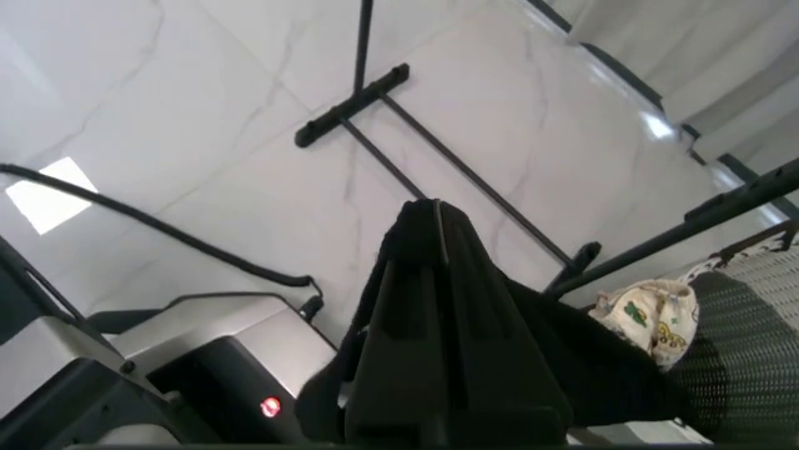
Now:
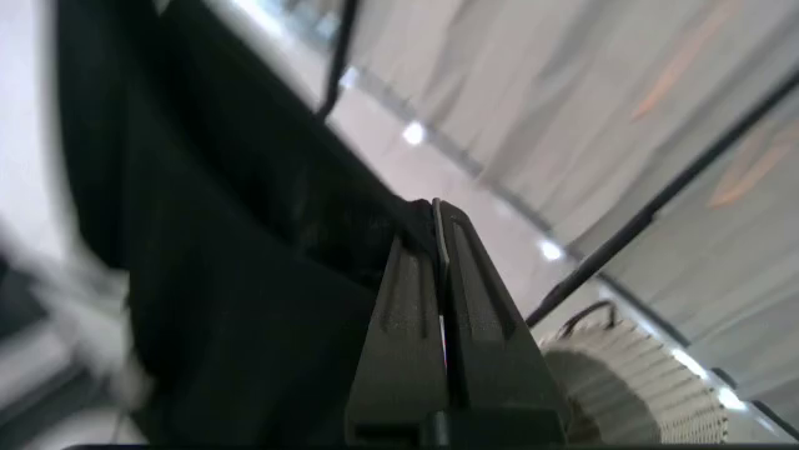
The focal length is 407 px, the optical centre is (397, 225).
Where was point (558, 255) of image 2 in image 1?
[667, 132]
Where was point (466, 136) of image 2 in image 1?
out of view
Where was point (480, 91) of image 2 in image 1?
out of view
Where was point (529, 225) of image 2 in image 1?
[632, 94]
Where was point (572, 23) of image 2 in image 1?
out of view
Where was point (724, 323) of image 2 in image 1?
out of view
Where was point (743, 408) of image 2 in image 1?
out of view
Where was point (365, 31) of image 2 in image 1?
out of view
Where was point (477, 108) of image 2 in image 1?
out of view
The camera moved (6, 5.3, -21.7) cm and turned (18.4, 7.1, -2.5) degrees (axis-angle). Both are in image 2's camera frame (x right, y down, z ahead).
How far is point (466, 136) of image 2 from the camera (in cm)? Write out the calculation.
Same point in image 1: out of view, so can't triangulate
Estimated depth ≈ 180.1 cm
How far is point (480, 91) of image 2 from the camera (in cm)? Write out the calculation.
Same point in image 1: out of view, so can't triangulate
Estimated depth ≈ 167.4 cm
